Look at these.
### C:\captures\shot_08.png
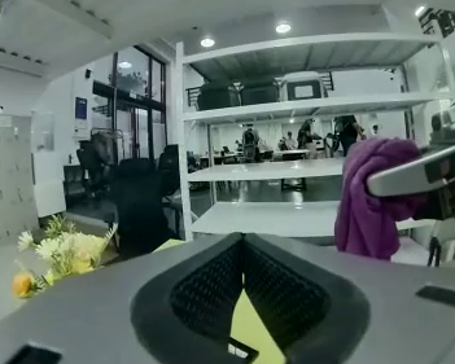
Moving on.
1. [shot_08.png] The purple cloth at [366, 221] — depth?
18 centimeters.
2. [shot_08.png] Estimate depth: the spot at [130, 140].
530 centimeters.
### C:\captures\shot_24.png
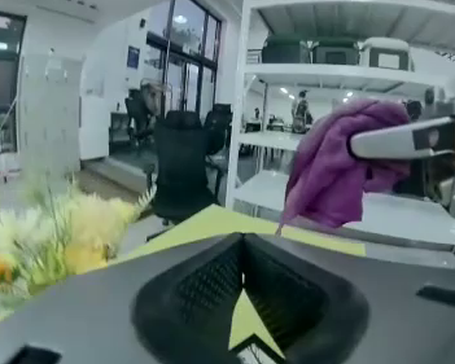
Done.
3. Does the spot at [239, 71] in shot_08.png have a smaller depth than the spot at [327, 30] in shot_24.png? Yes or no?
No.
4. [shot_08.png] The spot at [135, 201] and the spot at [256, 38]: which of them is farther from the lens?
The spot at [256, 38].
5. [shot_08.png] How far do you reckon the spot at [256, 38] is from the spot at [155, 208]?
609 centimeters.
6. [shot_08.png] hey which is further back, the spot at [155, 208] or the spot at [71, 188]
The spot at [71, 188].
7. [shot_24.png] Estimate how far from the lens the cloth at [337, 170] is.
19 centimeters.
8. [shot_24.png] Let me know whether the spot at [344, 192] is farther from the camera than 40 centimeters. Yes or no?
No.
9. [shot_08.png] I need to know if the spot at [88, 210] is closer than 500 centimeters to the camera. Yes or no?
Yes.
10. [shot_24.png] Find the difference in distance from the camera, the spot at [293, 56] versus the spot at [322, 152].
82 centimeters.
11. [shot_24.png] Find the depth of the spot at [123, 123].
359 centimeters.
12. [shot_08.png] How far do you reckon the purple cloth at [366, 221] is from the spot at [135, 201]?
196 centimeters.
